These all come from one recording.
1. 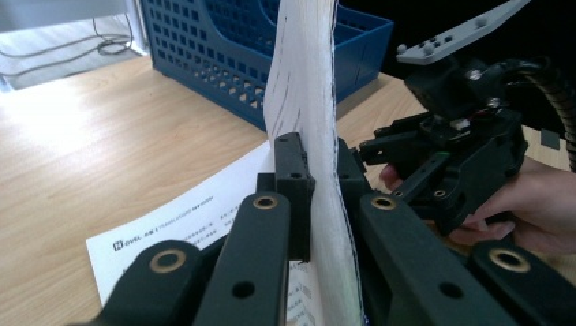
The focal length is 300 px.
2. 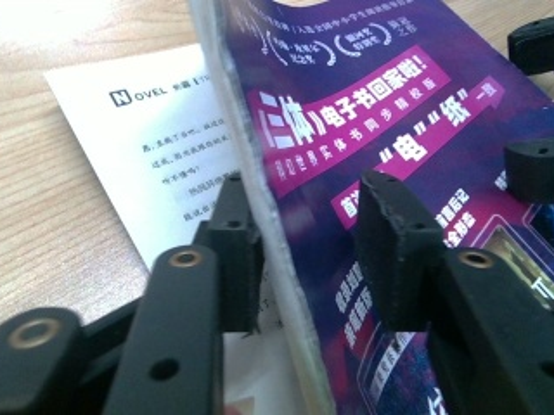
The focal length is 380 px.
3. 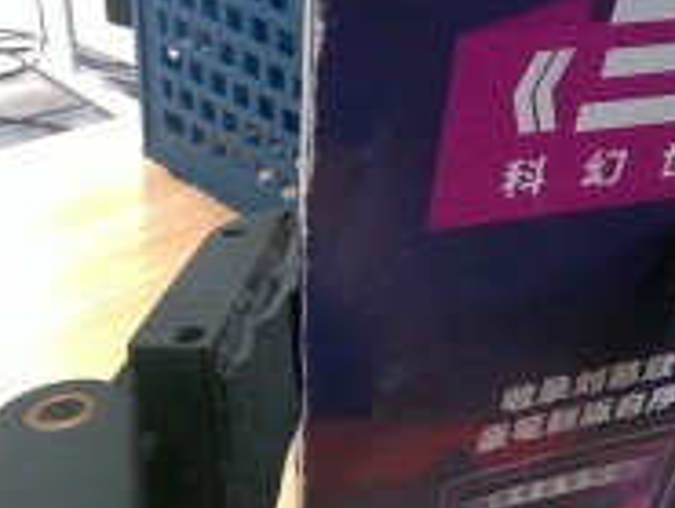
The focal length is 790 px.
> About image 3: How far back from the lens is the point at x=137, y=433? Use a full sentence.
From the look of it, the point at x=137, y=433 is 0.072 m from the camera.
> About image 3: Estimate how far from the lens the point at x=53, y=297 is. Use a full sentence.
The point at x=53, y=297 has a depth from the camera of 0.362 m.
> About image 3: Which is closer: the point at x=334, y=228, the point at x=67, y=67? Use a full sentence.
Of the point at x=334, y=228 and the point at x=67, y=67, the one in front from the camera's view is the point at x=334, y=228.
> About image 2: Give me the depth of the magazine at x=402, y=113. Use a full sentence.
The picture puts the magazine at x=402, y=113 at a depth of 0.145 m.
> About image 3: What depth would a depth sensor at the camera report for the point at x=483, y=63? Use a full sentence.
Along the camera's viewing axis, the point at x=483, y=63 is 0.089 m out.
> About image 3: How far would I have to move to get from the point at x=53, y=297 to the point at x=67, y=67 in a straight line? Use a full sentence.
distance from the point at x=53, y=297 to the point at x=67, y=67 is roughly 1.730 m
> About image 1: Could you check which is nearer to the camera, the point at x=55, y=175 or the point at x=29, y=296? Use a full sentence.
Between the point at x=29, y=296 and the point at x=55, y=175, the nearer to the camera turns out to be the point at x=29, y=296.
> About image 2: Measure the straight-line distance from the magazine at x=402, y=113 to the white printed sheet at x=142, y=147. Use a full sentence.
The magazine at x=402, y=113 and the white printed sheet at x=142, y=147 sit about 0.097 m from each other.
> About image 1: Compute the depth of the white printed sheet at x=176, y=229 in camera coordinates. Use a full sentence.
Looking through the camera, the white printed sheet at x=176, y=229 is about 0.237 m away.
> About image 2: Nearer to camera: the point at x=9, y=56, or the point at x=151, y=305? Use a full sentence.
Of the two, the point at x=9, y=56 and the point at x=151, y=305, the one nearest the camera is the point at x=151, y=305.
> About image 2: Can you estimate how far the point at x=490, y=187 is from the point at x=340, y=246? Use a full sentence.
The distance from the point at x=340, y=246 to the point at x=490, y=187 is 0.073 m.
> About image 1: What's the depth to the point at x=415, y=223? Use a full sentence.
Looking through the camera, the point at x=415, y=223 is about 0.068 m away.
